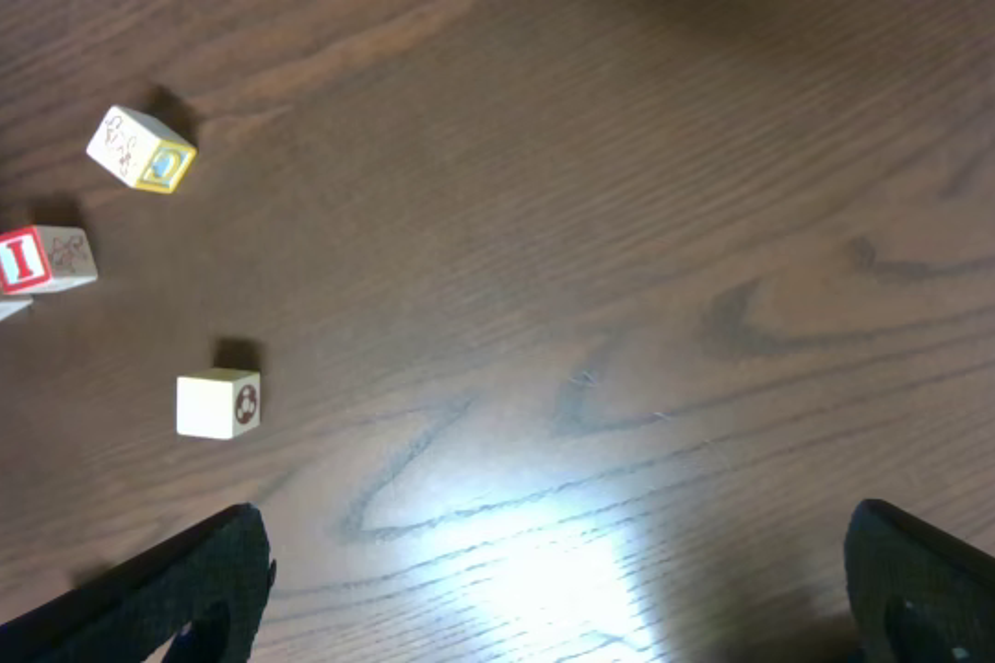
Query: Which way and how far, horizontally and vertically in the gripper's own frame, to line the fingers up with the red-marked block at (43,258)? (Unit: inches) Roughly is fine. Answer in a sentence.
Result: Move the gripper 10 inches to the left and 1 inch down.
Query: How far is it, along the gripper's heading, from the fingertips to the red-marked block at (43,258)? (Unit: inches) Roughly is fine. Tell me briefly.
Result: 9 inches ahead.
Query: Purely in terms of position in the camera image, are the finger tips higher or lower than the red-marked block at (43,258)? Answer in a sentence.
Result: The finger tips are lower in the camera image.
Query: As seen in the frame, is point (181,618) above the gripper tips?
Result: No.
